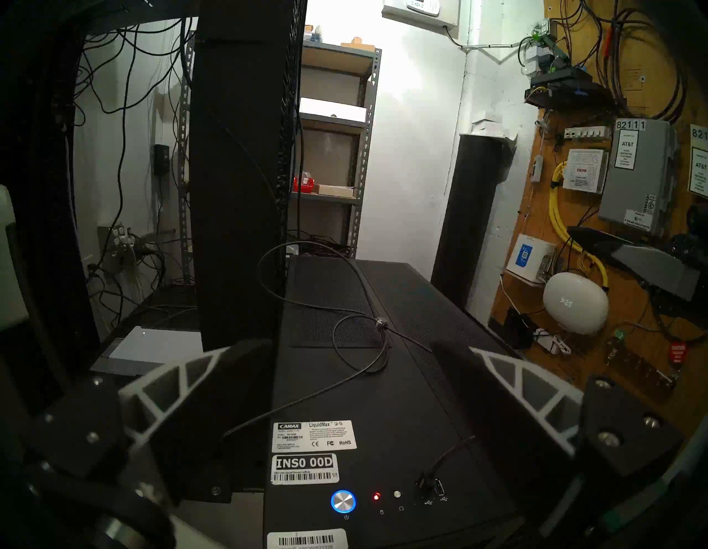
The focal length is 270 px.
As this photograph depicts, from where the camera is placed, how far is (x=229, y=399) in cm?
8.5

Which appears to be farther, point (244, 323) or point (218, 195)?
point (244, 323)

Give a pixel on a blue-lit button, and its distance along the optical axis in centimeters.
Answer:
[343, 501], 17.0 centimeters

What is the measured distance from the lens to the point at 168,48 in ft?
3.98

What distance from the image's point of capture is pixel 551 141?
1.13 meters

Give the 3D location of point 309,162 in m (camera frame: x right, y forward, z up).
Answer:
(-0.255, 1.603, 0.671)

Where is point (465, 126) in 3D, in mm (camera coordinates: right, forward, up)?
(719, 1607, 925)

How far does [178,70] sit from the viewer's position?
128.7cm

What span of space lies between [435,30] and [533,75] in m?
0.70

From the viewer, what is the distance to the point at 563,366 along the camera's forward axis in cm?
104.1

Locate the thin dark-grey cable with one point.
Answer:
(359,373)

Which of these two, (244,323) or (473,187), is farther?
(473,187)

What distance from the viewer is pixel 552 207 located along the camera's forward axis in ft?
3.74

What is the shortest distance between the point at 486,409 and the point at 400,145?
70.85 inches

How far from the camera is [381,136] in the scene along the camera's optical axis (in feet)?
5.29

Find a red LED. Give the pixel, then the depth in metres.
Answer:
(376, 497), 0.175 metres

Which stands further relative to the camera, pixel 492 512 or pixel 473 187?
pixel 473 187

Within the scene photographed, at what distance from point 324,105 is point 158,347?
1.26 metres

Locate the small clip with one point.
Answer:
(379,323)

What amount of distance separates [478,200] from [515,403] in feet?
5.65

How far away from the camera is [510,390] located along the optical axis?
7.1 centimetres
